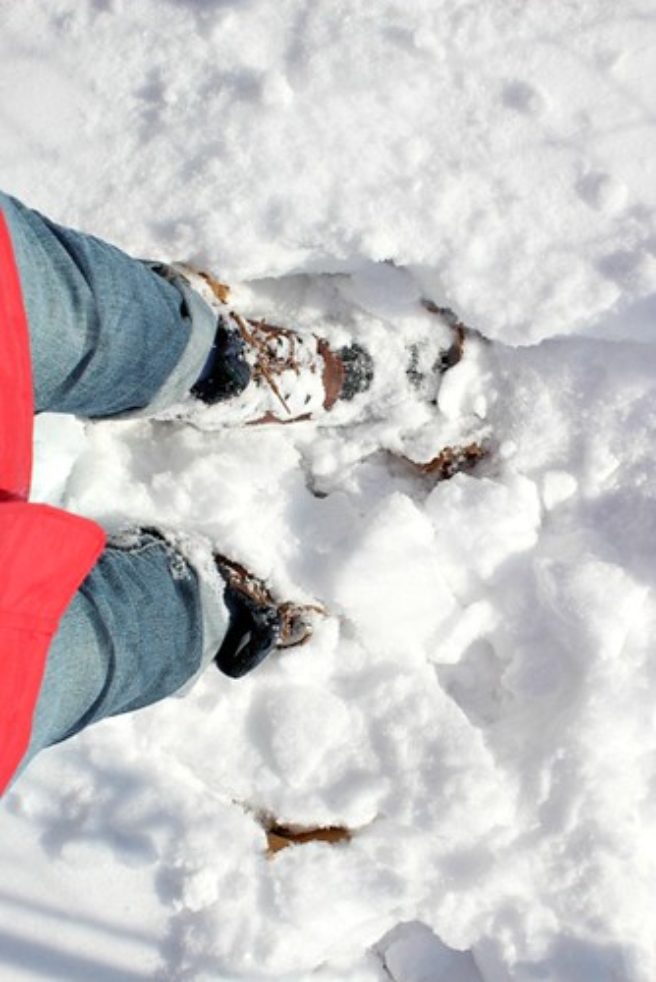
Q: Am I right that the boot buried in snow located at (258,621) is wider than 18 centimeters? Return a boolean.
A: False
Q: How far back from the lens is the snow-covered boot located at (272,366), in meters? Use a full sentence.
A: Along the camera's viewing axis, the snow-covered boot located at (272,366) is 1.579 meters out.
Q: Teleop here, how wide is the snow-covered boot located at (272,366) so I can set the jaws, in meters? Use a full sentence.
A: The snow-covered boot located at (272,366) is approximately 0.106 meters in width.
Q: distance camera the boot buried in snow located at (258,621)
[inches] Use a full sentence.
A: Seen from the camera, the boot buried in snow located at (258,621) lies at a depth of 61.6 inches.
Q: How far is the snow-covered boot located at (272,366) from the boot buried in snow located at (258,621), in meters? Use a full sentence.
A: The 3D distance between the snow-covered boot located at (272,366) and the boot buried in snow located at (258,621) comes to 0.261 meters.
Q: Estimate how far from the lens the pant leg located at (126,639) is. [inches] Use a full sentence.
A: The pant leg located at (126,639) lies at roughly 54.3 inches from the camera.
